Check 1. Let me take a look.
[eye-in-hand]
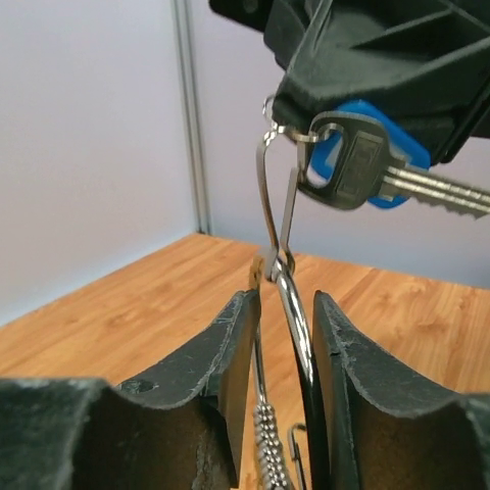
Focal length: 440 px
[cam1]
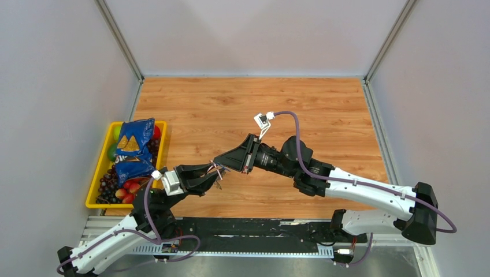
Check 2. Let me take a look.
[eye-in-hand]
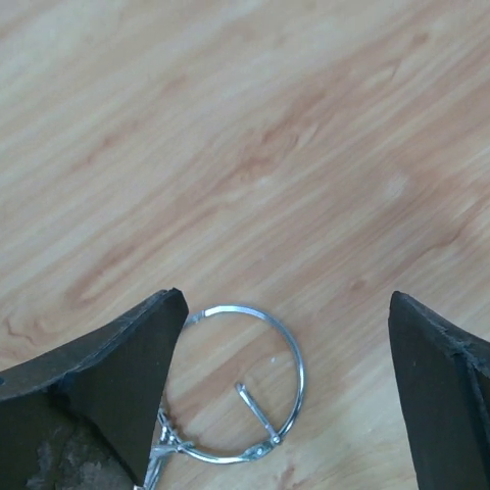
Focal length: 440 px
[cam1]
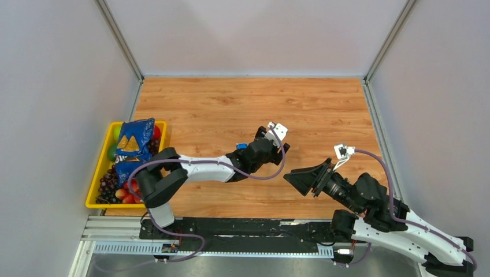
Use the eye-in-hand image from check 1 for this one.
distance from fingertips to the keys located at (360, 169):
58 millimeters
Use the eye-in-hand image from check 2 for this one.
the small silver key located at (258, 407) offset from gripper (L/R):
13 millimeters left
